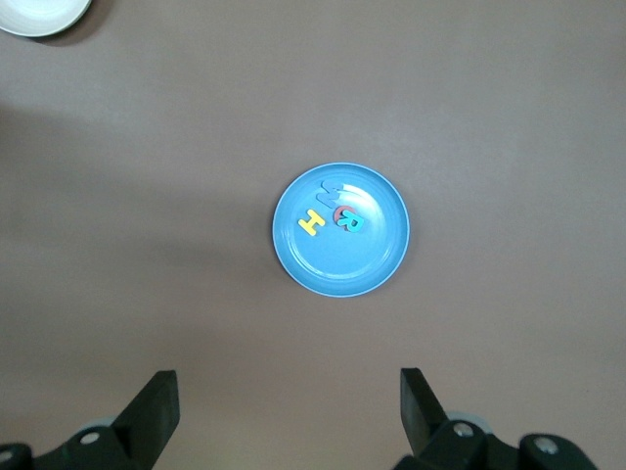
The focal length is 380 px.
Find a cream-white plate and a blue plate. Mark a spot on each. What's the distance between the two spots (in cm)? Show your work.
Cream-white plate: pixel (31, 19), depth: about 53.6 cm
Blue plate: pixel (339, 229), depth: about 56.5 cm
Difference across the image: about 53.2 cm
Depth difference = 56.5 - 53.6 = 2.9 cm
Total distance = sqrt(difference across the image^2 + depth difference^2) = sqrt(53.2^2 + 2.9^2) = 53.3 cm
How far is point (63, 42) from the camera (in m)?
0.55
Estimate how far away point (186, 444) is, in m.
0.64
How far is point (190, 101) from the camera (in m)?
0.55
